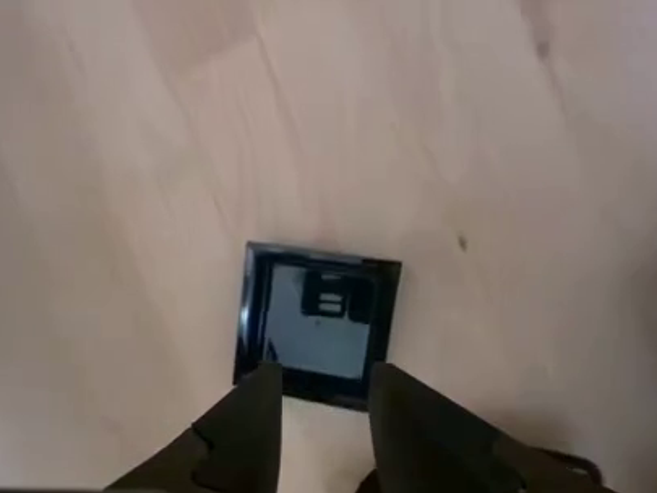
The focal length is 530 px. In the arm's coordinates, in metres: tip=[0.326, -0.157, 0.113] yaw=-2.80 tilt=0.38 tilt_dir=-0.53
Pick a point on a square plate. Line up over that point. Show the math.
Square plate: pixel (323, 318)
Spot straight below the gripper: (354, 328)
Offset right in the picture ≈ -0.013 m
Offset up in the picture ≈ 0.005 m
Picture right, in the arm's axes = (cos(yaw), sin(yaw)) = (cos(-2.80), sin(-2.80)) = (-0.942, -0.335)
Picture up, in the arm's axes = (-sin(yaw), cos(yaw)) = (0.335, -0.942)
Move = offset right × picture right + offset up × picture up = -0.013 × (-0.942, -0.335) + 0.005 × (0.335, -0.942) = (0.014, 0.000) m
Target = tip + move = (0.326, -0.157) + (0.014, 0.000) = (0.340, -0.157) m
Distance to move = √(0.014² + 0.000²) = 0.014 m
Lined up to begin with (within 0.02 m)? 0.014 < 0.02, so yes
